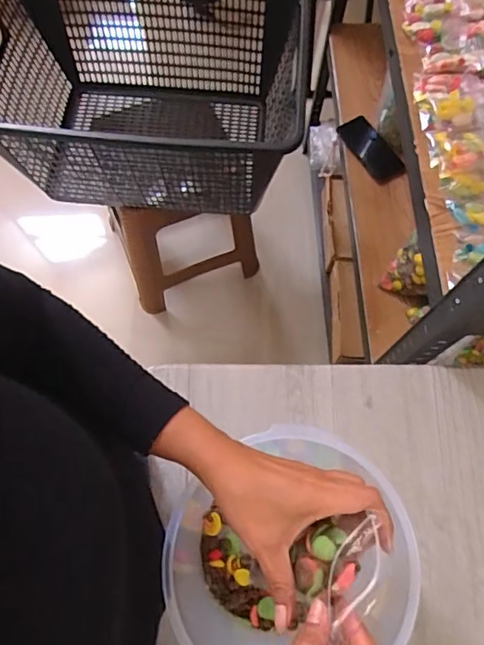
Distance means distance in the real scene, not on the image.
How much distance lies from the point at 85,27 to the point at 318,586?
42.02 inches

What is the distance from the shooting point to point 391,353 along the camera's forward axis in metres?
0.802

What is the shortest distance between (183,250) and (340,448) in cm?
122.0

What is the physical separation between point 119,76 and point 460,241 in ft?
2.801

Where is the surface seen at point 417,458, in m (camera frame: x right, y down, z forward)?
(0.218, 0.167, 0.649)

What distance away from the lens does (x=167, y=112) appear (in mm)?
1128

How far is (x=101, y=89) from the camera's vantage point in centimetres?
111.5

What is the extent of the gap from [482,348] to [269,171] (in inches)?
18.22

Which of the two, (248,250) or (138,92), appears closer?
(138,92)

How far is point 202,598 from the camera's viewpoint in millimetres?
572

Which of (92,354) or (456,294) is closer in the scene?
(92,354)

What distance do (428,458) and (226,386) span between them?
26.8 cm

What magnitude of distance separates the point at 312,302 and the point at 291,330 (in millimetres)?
153

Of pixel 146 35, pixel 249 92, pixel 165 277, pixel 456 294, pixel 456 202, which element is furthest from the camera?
pixel 165 277

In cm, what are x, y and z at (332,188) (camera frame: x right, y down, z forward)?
(24.1, -35.9, 134.1)

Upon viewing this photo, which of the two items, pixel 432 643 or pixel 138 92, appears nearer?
pixel 432 643

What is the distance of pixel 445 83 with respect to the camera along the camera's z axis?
699 mm

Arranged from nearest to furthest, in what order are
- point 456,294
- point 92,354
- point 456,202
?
1. point 92,354
2. point 456,294
3. point 456,202

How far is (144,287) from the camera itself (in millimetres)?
1389

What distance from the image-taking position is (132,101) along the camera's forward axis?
112.5cm

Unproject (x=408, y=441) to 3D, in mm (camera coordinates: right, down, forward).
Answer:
(209, 147, 653)

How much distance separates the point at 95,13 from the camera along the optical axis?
0.982 metres

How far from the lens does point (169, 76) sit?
3.627 ft
